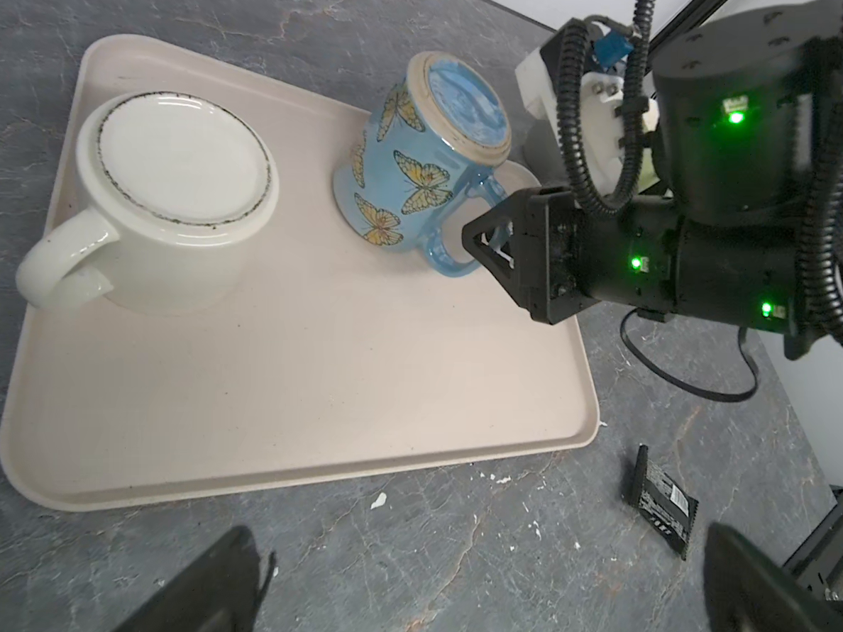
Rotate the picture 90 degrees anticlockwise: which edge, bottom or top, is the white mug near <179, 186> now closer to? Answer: bottom
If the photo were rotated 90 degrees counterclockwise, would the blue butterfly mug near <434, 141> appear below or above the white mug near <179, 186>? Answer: above
